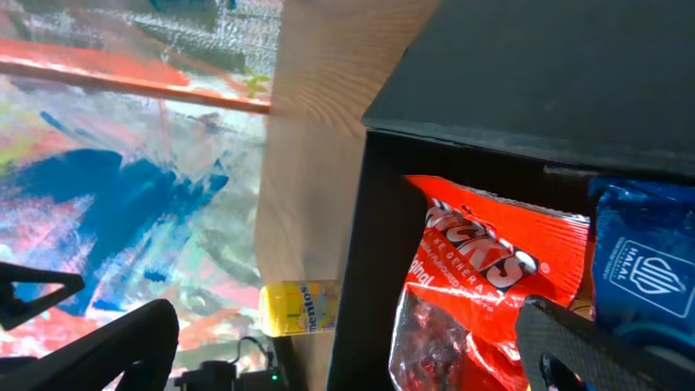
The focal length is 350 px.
| the small blue packet range from camera | 8.9 centimeters. |
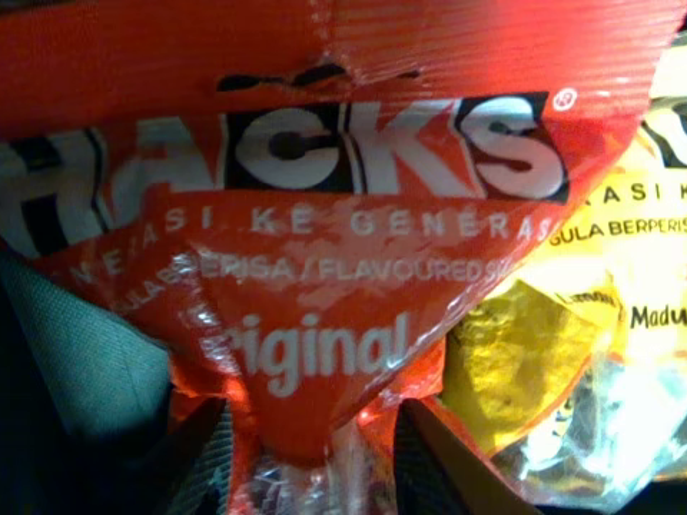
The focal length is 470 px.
| the red snack packet range from camera | 6.5 centimeters. |
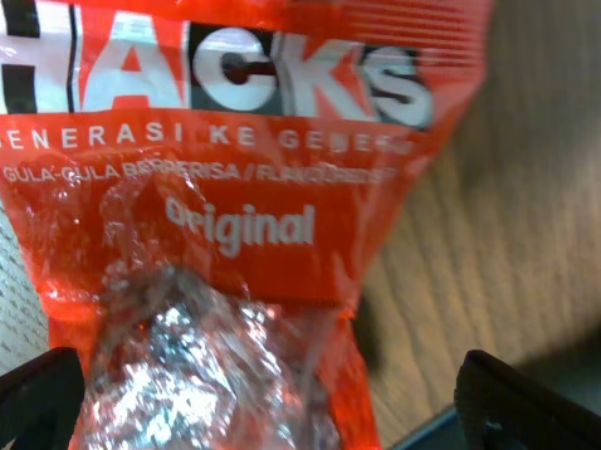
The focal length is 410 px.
| the red snack packet range from camera | 7.6 centimeters. |
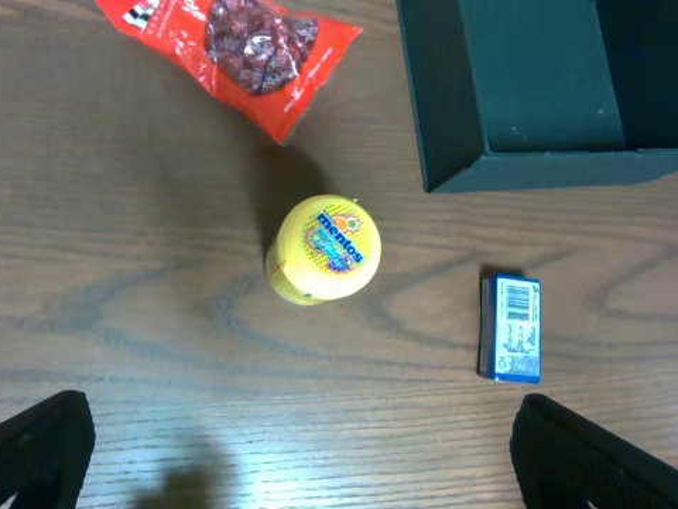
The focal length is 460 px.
| the red snack packet range from camera | 32.0 centimeters. |
